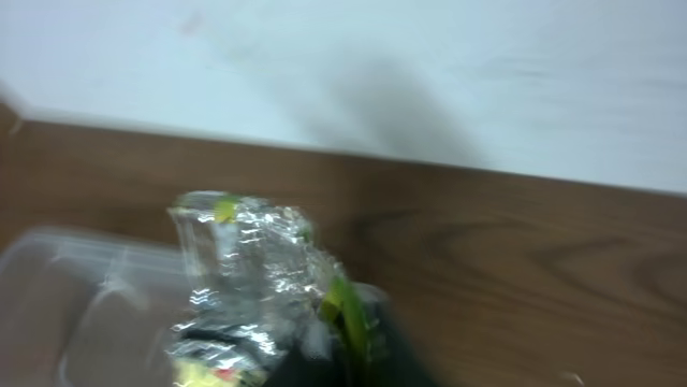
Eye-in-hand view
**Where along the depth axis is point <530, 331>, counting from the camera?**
12.6 inches.

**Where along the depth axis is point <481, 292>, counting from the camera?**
13.4 inches.

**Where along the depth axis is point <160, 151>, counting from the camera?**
18.3 inches.

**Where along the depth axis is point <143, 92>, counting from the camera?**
16.5 inches.

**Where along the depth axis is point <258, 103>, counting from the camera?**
15.5 inches.

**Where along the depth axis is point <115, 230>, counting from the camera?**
15.9 inches.

